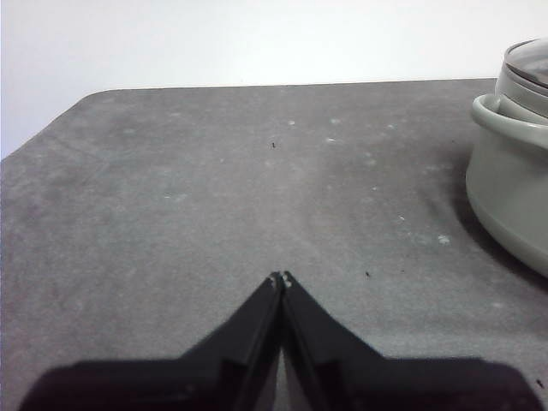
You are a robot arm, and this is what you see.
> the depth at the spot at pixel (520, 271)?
0.314 m or so.
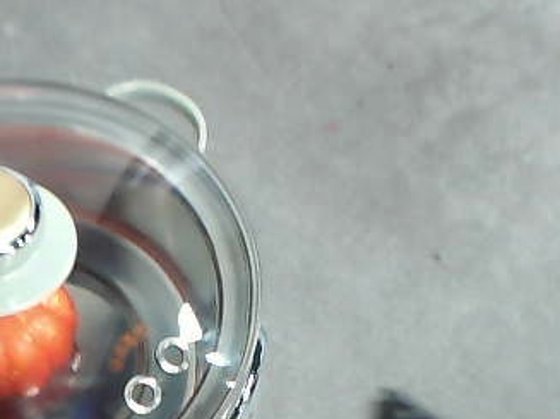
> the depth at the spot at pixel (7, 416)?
0.408 m or so.
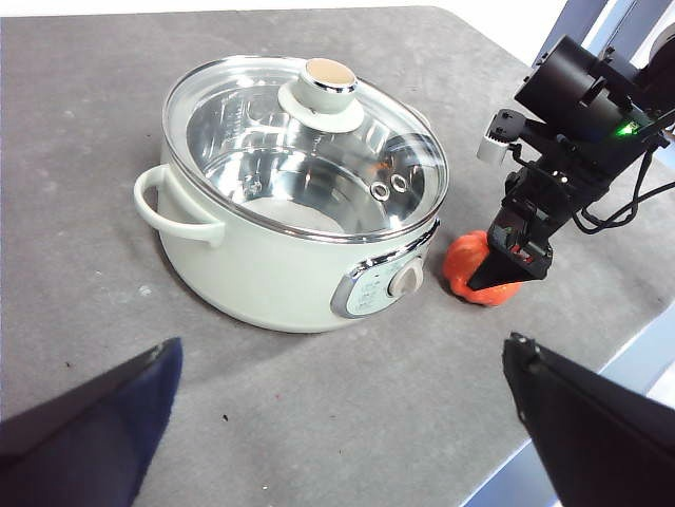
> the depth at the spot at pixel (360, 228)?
0.482 m or so.
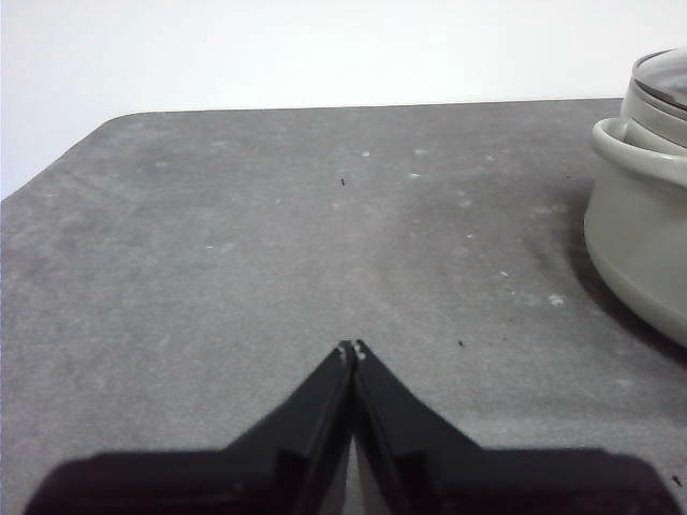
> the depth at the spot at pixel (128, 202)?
0.486 m or so.
